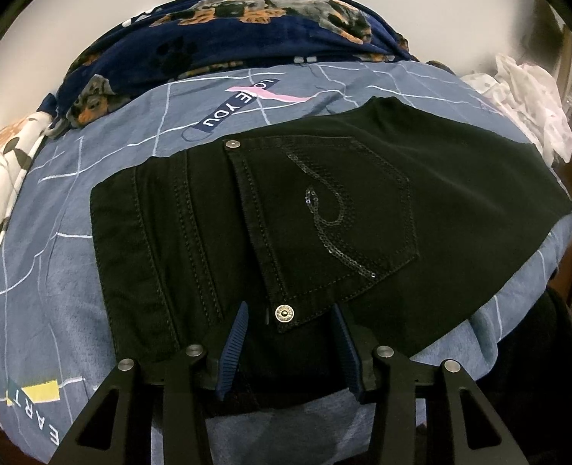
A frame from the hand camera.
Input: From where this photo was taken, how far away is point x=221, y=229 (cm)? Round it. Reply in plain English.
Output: It's 12 cm away.
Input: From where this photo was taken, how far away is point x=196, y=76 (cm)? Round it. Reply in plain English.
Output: It's 30 cm away.
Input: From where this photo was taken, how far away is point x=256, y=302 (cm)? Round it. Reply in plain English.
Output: It's 11 cm away.
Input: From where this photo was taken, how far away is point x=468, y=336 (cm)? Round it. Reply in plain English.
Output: It's 12 cm away.
